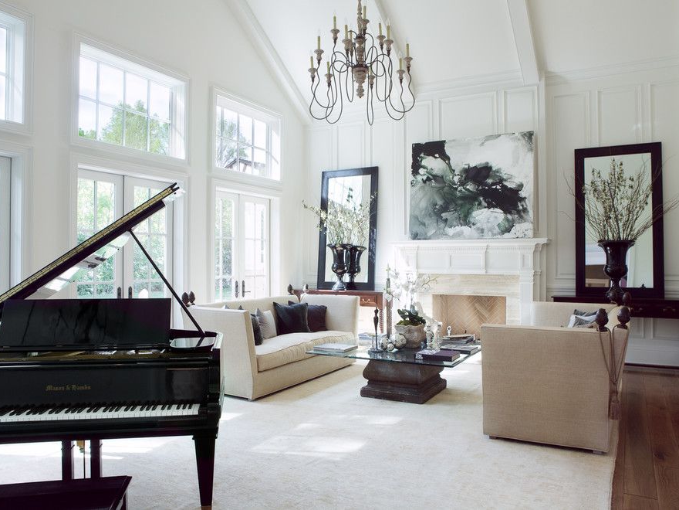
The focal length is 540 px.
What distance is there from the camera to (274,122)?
782cm

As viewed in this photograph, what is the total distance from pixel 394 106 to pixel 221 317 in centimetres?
443

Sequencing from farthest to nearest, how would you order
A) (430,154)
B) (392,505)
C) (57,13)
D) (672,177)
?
(430,154)
(672,177)
(57,13)
(392,505)

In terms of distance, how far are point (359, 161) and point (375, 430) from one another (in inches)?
191

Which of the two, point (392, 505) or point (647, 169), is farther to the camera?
point (647, 169)

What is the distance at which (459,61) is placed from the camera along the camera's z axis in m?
6.98

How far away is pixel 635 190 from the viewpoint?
6.11 m

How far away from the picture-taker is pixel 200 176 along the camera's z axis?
6325mm

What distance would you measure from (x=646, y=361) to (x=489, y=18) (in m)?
4.34

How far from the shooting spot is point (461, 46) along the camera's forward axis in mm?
6807

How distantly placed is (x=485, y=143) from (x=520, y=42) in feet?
3.99

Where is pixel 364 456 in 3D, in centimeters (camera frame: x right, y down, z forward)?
(15, 123, 332)

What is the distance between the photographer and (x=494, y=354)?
3.48m

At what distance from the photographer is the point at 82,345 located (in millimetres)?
2483

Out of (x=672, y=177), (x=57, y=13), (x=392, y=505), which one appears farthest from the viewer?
(x=672, y=177)

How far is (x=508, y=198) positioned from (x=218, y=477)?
4953 mm

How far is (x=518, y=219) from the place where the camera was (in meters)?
6.60

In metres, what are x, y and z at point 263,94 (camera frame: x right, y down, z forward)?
(-1.04, -2.20, 7.44)

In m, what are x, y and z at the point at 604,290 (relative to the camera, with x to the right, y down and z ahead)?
(3.03, 0.40, 6.23)

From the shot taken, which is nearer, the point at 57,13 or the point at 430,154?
the point at 57,13

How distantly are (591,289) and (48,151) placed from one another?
5813mm

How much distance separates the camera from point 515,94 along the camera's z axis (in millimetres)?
6830
